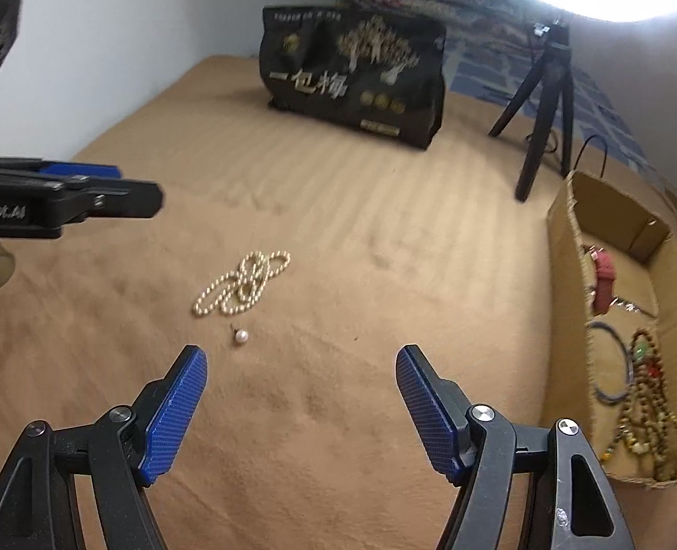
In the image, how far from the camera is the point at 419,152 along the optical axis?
13.05 inches

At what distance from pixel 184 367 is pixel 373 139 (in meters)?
0.323

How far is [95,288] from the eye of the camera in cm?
22.0

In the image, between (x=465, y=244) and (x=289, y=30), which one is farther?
(x=289, y=30)

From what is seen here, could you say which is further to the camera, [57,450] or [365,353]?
[365,353]

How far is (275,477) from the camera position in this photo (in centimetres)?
15.3

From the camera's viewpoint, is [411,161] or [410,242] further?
[411,161]

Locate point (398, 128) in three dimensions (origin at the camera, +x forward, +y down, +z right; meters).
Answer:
(0.325, -0.161, 0.071)

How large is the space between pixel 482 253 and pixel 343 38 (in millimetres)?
269

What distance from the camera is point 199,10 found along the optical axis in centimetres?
42.4

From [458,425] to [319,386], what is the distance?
0.124 m

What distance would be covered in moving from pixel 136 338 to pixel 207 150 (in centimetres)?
23.6

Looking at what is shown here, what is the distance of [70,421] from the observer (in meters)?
0.155

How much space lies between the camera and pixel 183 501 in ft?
0.454

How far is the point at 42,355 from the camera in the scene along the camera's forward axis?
0.179m

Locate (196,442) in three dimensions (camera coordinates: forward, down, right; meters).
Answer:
(0.162, 0.103, -0.083)

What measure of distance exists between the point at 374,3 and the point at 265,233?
1.011 m

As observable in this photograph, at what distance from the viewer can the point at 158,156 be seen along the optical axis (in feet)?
1.071

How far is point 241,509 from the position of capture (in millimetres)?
140

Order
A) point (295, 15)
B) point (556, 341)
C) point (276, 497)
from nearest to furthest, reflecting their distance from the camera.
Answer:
point (276, 497), point (556, 341), point (295, 15)

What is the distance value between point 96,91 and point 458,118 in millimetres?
561

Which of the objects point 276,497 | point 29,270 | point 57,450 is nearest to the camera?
point 57,450

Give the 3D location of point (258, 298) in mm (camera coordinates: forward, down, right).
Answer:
(220, 17, -56)
